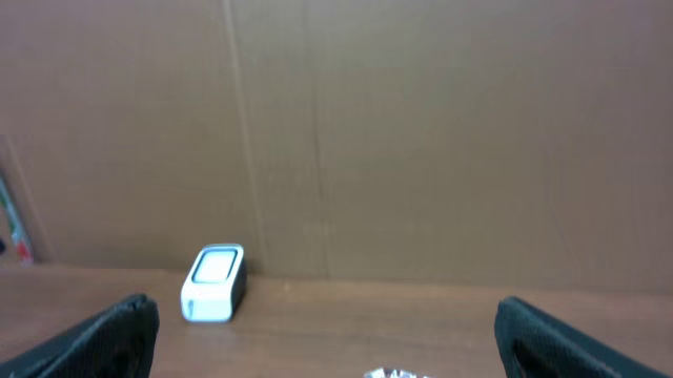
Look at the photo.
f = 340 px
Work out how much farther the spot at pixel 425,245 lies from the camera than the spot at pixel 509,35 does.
roughly 12.7cm
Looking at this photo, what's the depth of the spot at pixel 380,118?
roughly 58.9cm
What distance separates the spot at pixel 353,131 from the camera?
roughly 60.7cm
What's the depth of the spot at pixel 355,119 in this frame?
roughly 59.9cm
